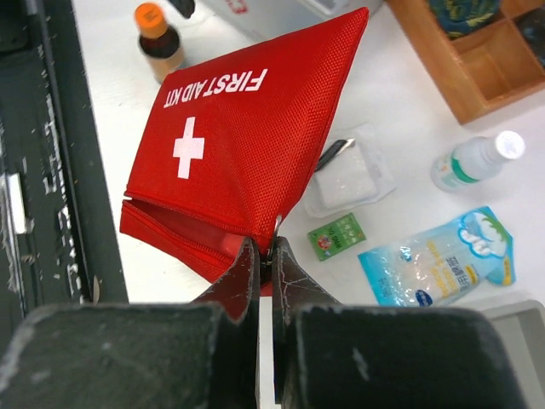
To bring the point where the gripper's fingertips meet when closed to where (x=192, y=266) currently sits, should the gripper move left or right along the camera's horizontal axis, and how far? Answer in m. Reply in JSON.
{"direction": "left", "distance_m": 0.041}

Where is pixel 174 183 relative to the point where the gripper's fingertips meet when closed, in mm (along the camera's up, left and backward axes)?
(30, 57, -51)

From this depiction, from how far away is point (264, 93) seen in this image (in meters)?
0.151

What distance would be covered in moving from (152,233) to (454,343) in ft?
0.646

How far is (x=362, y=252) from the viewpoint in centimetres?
38.0

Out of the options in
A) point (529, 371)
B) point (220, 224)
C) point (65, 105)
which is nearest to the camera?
point (220, 224)

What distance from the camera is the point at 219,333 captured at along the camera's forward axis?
3.4 centimetres

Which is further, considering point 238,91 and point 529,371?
point 529,371

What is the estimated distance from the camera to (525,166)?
409 millimetres

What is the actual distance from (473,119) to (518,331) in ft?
0.820

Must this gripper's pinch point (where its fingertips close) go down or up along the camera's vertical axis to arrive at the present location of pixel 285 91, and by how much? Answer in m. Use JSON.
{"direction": "up", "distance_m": 0.066}

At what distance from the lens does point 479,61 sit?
43.1 centimetres

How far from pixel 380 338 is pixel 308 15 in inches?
13.62

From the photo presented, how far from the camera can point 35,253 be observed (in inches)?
14.27

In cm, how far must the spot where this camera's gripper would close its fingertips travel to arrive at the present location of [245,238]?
1.4

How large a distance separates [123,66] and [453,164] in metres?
0.407

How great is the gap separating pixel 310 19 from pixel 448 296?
1.058ft

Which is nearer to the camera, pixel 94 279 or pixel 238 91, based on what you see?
pixel 238 91

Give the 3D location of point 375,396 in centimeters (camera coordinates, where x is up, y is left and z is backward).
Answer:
(-1.7, -0.9, -3.0)

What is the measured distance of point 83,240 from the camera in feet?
1.228

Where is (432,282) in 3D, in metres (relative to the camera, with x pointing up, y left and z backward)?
(-0.085, -0.176, -0.364)

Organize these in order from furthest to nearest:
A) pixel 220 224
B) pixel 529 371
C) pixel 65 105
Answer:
pixel 65 105
pixel 529 371
pixel 220 224

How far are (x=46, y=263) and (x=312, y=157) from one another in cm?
35.7

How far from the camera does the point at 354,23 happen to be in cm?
13.7

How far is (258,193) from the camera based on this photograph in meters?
0.136

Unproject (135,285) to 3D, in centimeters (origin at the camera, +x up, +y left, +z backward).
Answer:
(-8.7, 15.0, -36.3)
